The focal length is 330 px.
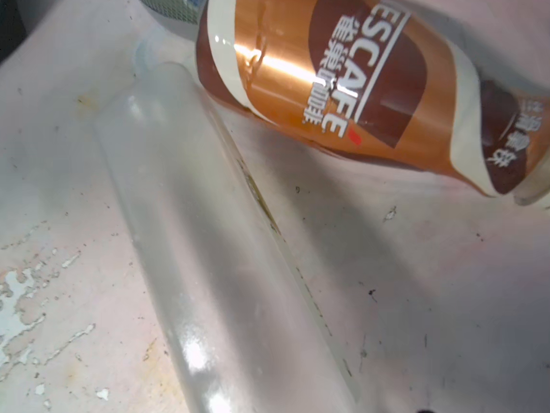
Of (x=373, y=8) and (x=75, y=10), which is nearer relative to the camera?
(x=373, y=8)

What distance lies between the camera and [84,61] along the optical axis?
245mm

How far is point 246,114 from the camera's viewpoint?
14.6 centimetres

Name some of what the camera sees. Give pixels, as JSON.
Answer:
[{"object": "clear bottle", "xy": [228, 293]}]

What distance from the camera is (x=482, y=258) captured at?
0.493 ft

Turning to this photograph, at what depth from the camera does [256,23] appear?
0.432 feet

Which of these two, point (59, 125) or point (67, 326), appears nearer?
point (67, 326)

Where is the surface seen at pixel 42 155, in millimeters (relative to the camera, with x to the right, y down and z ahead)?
(-172, -34, 232)

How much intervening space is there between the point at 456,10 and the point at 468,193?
9.1 centimetres

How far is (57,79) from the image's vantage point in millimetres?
248

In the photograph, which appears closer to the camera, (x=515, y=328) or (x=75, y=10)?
(x=515, y=328)

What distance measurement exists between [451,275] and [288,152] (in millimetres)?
96

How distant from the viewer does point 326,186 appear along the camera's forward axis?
17.5 cm

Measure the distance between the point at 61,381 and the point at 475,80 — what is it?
0.25 m

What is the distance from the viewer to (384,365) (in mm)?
146

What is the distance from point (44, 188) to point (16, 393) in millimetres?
130

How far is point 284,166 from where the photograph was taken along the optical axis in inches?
7.20

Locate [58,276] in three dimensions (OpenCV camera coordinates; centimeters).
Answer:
(-14.3, 4.4, 20.1)
